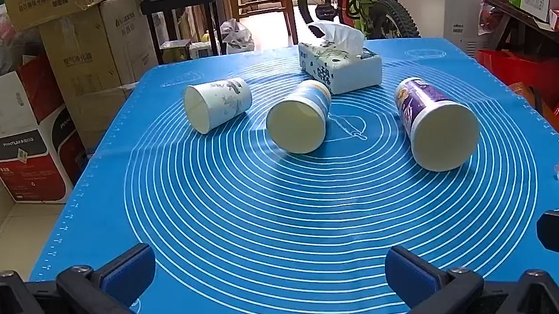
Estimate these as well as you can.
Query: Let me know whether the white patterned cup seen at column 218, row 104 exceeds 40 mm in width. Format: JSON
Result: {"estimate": true}
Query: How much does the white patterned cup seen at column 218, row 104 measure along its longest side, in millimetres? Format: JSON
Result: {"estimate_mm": 94}
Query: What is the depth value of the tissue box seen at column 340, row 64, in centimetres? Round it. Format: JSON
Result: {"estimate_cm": 49}
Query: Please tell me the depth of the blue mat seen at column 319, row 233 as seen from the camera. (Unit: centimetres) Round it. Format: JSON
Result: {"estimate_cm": 31}
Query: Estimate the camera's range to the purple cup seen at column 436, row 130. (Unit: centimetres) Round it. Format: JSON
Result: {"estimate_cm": 33}
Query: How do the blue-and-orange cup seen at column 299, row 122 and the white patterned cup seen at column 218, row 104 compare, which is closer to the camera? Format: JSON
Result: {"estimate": "blue-and-orange cup"}
